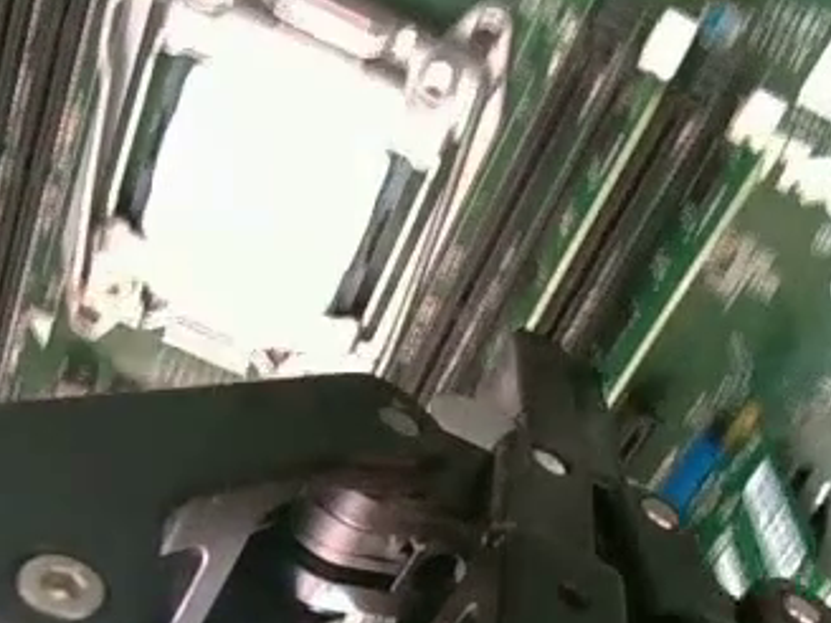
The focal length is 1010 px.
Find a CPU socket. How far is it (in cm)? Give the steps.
Pixel: (292, 143)
Endpoints: (103, 74), (445, 239)
Size in the image = sqrt((445 - 103)^2 + (239 - 74)^2) = 380 px
Real size: about 7.6 cm
Depth = focal length * real size / size in the image = 1010 * 7.6 / 380 = 20.2 cm
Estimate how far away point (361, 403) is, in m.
0.124
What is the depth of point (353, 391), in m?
0.125
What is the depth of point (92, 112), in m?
0.206
